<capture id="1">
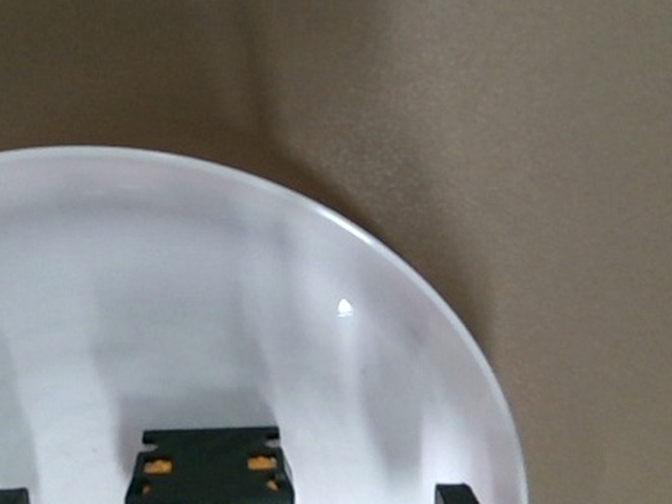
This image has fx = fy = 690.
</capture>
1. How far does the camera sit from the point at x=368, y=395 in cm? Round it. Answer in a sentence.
From the viewpoint of this photo, the point at x=368, y=395 is 15 centimetres away.
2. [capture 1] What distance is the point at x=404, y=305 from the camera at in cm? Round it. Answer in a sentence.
Measured from the camera, the point at x=404, y=305 is 14 centimetres away.
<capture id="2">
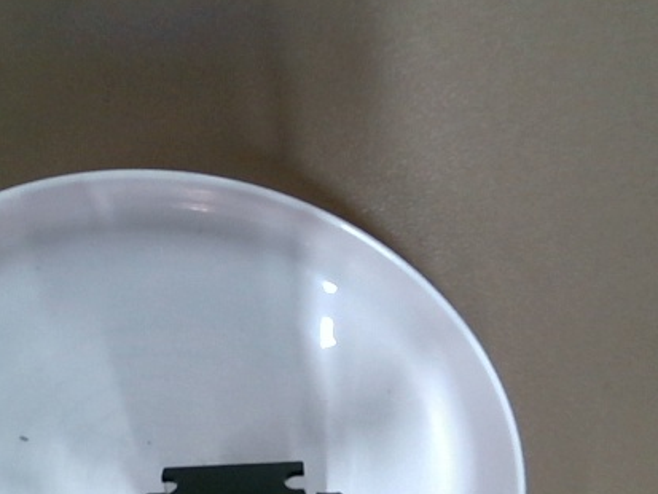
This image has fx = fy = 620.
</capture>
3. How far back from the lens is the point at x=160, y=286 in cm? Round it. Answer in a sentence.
Measured from the camera, the point at x=160, y=286 is 15 centimetres away.
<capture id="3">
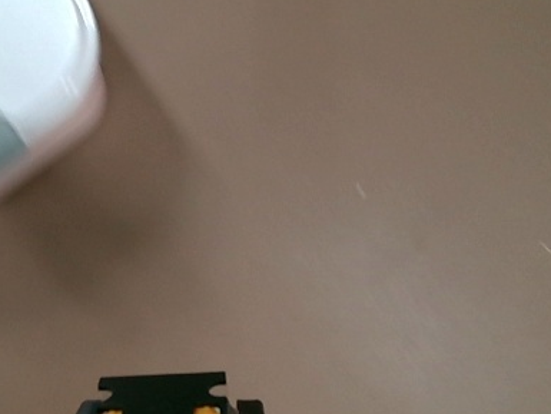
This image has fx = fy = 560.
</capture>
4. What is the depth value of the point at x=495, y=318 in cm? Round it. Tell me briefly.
The point at x=495, y=318 sits 50 centimetres from the camera.
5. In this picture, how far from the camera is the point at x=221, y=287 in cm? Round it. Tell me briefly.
The scene depth at the point at x=221, y=287 is 49 centimetres.
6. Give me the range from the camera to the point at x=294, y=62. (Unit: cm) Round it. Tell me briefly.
The depth of the point at x=294, y=62 is 51 centimetres.
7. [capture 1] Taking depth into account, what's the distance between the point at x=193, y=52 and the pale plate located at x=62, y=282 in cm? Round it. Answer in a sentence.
A string stretched from the point at x=193, y=52 to the pale plate located at x=62, y=282 would measure 5 centimetres.
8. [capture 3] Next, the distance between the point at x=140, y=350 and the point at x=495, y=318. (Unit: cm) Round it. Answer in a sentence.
The direct distance between the point at x=140, y=350 and the point at x=495, y=318 works out to 31 centimetres.
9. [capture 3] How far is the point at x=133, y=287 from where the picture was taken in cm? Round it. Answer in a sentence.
The distance from the camera to the point at x=133, y=287 comes out to 49 centimetres.
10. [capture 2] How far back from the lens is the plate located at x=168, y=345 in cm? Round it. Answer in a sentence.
The z-distance from the camera to the plate located at x=168, y=345 is 15 centimetres.
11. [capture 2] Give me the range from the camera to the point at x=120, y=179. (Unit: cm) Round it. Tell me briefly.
The point at x=120, y=179 sits 13 centimetres from the camera.
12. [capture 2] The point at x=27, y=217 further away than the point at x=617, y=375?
no
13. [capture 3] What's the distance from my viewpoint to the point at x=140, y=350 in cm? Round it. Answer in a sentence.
The picture puts the point at x=140, y=350 at a depth of 48 centimetres.
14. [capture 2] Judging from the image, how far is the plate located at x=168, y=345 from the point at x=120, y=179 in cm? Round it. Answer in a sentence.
The distance separating the plate located at x=168, y=345 and the point at x=120, y=179 is roughly 4 centimetres.
